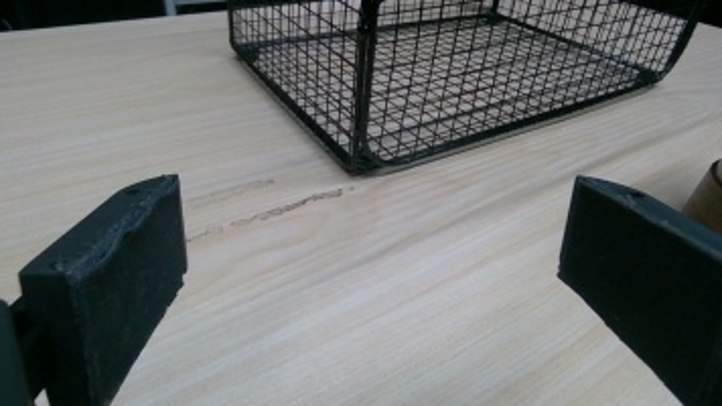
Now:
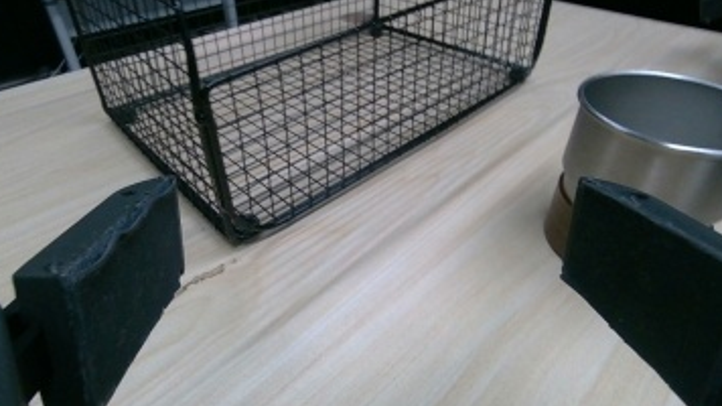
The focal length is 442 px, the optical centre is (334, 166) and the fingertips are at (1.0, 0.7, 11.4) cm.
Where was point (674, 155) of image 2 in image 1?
out of view
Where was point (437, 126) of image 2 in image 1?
[560, 109]
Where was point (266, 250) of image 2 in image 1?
[383, 185]
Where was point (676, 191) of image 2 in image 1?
out of view
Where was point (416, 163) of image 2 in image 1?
[536, 138]
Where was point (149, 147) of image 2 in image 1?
[272, 81]
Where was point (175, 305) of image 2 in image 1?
[293, 216]
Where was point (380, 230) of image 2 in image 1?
[500, 188]
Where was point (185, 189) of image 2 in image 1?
[308, 120]
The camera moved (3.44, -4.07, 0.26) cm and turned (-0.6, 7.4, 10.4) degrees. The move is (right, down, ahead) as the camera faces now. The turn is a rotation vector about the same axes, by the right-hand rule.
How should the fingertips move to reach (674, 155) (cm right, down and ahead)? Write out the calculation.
Same point in image 1: out of view, so can't triangulate
Depth ≈ 16.7 cm
Right of the camera ≈ 13.0 cm
Down from the camera ≈ -0.4 cm
Offset = (right, down, depth) - fingertips = (13.0, -0.4, 16.7) - (1.0, 0.7, 11.4) = (12.0, -1.1, 5.3) cm
Between the fingers? no
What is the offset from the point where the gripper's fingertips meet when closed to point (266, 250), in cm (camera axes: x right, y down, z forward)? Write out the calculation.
Same point in image 1: (383, 185)
Lens distortion: small
Without the rotation = (383, 185) rotated by (0.6, -7.4, -10.4) degrees = (328, 176)
Parallax in y = 176 - 250 = -74 px
Pixels from centre = 176 - 166 = 10 px
Depth = (focal length × move down - pixels from centre × move ahead) / parallax = (442 × (-4.07) - 10 × 0.26) / (-74) = (-1798.94 - 2.6) / (-74) = -1801.54 / (-74) = 24.3 cm
Right of the camera = (x - centre x) × depth / focal length = (266 - 334) × 24.3 / 442 = -3.7 cm
Down from the camera = (y - centre y) × depth / focal length = (250 - 166) × 24.3 / 442 = 4.6 cm
Offset = (right, down, depth) - fingertips = (-3.7, 4.6, 24.3) - (1.0, 0.7, 11.4) = (-4.7, 3.9, 12.9) cm
Between the fingers? no
